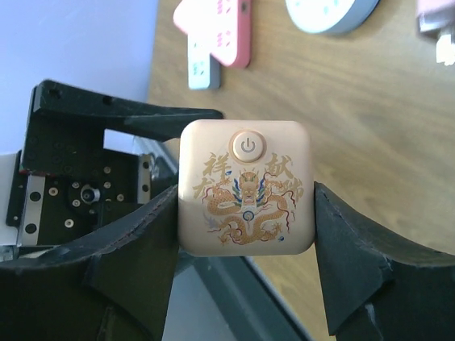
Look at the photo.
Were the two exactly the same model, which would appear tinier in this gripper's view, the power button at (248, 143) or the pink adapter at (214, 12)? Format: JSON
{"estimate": "the pink adapter"}
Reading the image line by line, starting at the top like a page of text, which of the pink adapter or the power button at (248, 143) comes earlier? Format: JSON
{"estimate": "the pink adapter"}
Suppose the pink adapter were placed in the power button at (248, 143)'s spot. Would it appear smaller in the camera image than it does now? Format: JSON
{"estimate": "no"}
